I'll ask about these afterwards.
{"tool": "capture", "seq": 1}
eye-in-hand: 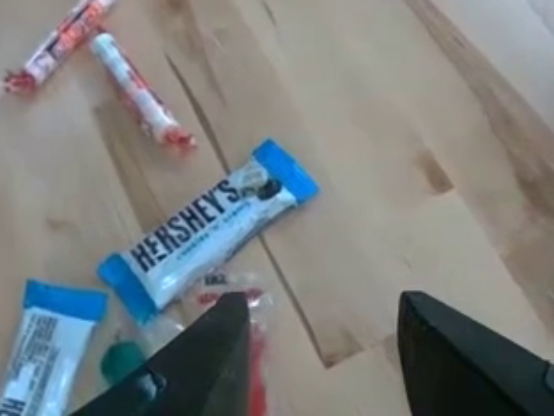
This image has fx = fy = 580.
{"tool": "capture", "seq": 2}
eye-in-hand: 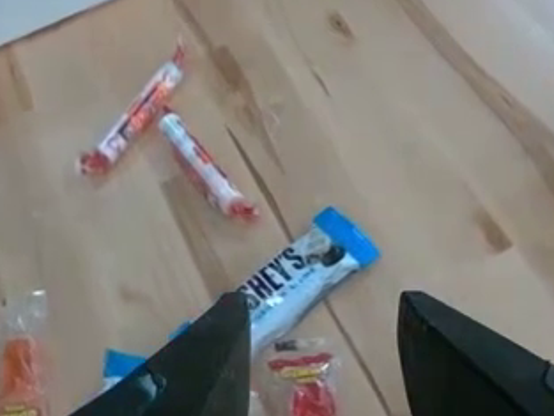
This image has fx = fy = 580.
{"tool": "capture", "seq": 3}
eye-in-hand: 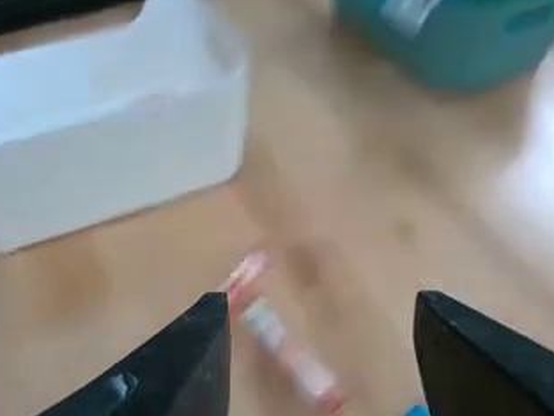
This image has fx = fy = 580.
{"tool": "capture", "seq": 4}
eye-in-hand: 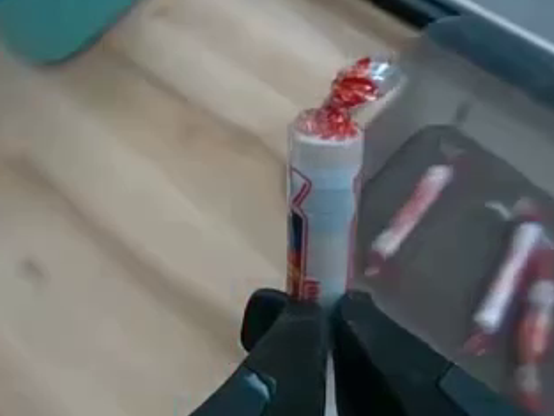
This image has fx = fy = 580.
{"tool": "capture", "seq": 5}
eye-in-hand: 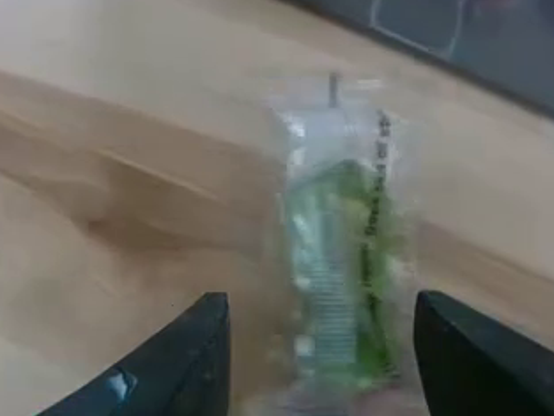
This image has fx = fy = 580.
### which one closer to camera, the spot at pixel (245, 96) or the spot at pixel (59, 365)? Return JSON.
{"result": "spot at pixel (59, 365)"}

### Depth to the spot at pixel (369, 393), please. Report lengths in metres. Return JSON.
{"result_m": 0.104}

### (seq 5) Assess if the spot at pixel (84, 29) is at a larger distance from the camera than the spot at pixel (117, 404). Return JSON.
{"result": true}

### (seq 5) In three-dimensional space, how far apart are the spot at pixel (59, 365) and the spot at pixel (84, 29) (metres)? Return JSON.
{"result_m": 0.079}

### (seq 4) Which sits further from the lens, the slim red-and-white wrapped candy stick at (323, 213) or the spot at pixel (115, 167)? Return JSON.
{"result": "spot at pixel (115, 167)"}

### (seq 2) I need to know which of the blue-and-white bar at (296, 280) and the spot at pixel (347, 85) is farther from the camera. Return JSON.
{"result": "spot at pixel (347, 85)"}

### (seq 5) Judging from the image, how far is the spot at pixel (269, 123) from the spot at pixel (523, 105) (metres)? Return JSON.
{"result_m": 0.059}

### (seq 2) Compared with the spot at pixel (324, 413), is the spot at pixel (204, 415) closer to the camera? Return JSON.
{"result": true}

